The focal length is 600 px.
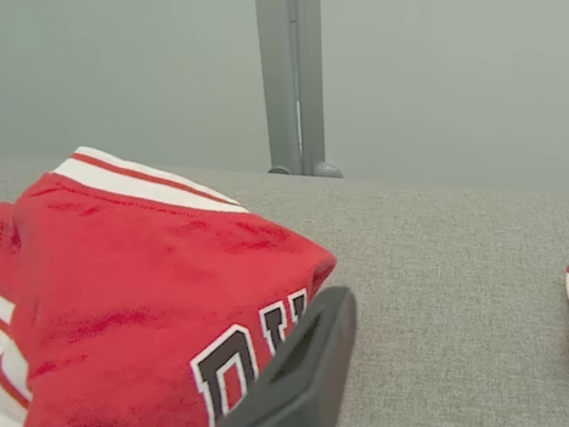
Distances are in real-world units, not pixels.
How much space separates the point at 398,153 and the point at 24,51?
42.4 centimetres

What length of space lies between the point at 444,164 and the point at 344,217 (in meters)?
0.337

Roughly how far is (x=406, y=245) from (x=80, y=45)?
1.652ft

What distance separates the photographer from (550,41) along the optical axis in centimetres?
61.7

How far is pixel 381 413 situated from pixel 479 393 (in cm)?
4.8

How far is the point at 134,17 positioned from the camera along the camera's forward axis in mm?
712

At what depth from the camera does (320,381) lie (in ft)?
0.293

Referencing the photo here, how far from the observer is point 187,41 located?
71.0cm

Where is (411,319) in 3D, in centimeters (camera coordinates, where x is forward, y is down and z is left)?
(31.7, 5.7, -6.7)

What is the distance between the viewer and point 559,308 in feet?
1.041

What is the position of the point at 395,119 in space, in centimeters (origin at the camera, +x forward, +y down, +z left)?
(70.0, -11.0, -12.8)

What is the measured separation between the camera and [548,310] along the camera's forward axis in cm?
31.6

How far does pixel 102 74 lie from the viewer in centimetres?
75.1

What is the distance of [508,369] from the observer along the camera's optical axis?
279mm

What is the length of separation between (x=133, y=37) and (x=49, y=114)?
0.147 metres

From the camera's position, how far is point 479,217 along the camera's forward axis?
0.412 meters

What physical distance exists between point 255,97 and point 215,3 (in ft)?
0.345

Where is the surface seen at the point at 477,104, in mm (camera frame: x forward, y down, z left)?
(668, -128, -217)
